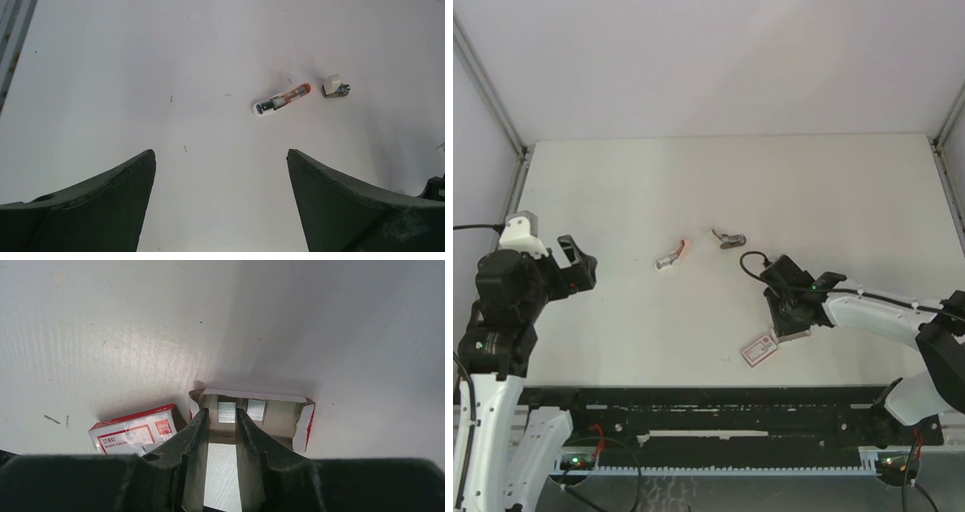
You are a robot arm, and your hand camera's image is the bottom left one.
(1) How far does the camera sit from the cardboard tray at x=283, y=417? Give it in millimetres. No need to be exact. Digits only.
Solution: 146
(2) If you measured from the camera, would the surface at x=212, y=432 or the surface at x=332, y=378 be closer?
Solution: surface at x=332, y=378
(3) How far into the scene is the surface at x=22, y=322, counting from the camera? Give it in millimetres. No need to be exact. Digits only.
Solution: 140
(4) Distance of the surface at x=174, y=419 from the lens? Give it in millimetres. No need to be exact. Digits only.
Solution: 148
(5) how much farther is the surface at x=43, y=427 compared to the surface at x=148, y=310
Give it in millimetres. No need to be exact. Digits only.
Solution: 51
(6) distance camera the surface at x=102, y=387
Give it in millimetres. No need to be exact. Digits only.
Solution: 157
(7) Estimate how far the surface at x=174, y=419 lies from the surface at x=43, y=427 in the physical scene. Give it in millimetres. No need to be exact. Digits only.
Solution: 118
